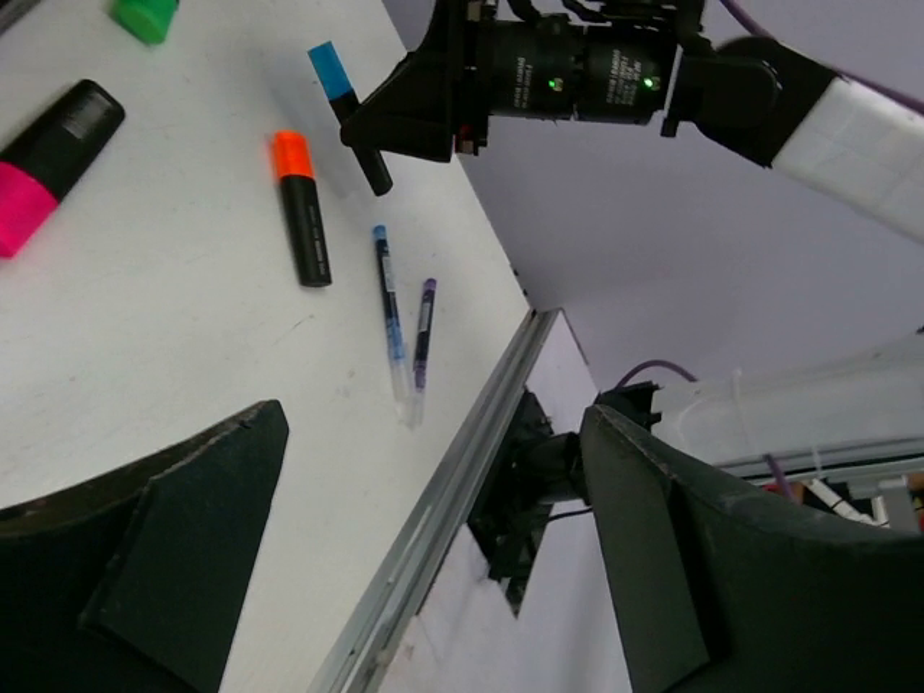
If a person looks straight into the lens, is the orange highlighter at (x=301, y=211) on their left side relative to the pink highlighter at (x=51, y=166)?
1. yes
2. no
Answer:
1. yes
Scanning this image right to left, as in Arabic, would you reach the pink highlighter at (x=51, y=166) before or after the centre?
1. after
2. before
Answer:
1. after
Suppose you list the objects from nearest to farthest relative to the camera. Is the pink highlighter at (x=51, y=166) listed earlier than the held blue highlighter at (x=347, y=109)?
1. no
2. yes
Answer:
2. yes
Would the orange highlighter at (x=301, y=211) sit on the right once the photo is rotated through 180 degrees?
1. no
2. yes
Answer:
2. yes
